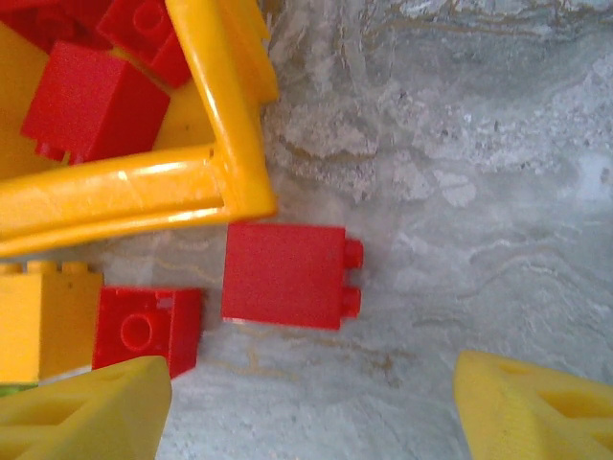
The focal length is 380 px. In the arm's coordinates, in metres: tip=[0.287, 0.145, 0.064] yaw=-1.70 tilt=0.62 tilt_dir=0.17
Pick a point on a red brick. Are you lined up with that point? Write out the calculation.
Red brick: pixel (284, 275)
Going straight down, the gripper lands at: (339, 343)
Error right in the picture ≈ -0.011 m
Error up in the picture ≈ 0.025 m
Picture right, in the arm's axes = (cos(yaw), sin(yaw)) = (cos(-1.70), sin(-1.70)) = (-0.129, -0.992)
Picture up, in the arm's axes = (-sin(yaw), cos(yaw)) = (0.992, -0.129)
Move = error right · picture right + error up · picture up = -0.011 · (-0.129, -0.992) + 0.025 · (0.992, -0.129) = (0.026, 0.008) m
Target = tip + move = (0.287, 0.145) + (0.026, 0.008) = (0.313, 0.153) m
Distance to move = √(0.026² + 0.008²) = 0.027 m
Lined up (within 0.02 m)? 0.027 ≥ 0.02, so no
